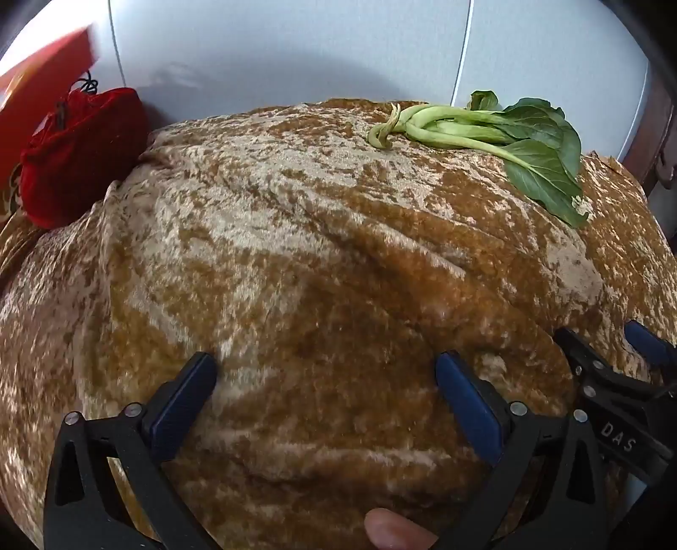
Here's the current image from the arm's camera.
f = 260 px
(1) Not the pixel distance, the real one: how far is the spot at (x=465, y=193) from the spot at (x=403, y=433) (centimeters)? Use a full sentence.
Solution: The straight-line distance between the spot at (x=465, y=193) and the spot at (x=403, y=433) is 15 cm.
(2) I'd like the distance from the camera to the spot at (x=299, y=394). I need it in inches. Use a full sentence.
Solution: In this image, the depth of the spot at (x=299, y=394) is roughly 4 in.
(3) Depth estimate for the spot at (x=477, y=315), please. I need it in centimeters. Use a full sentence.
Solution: The range from the camera to the spot at (x=477, y=315) is 10 cm.
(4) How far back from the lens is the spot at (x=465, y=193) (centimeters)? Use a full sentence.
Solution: Relative to the camera, the spot at (x=465, y=193) sits at a depth of 15 cm.
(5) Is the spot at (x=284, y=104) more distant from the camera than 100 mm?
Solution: Yes.
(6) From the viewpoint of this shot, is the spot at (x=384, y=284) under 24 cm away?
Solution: Yes.
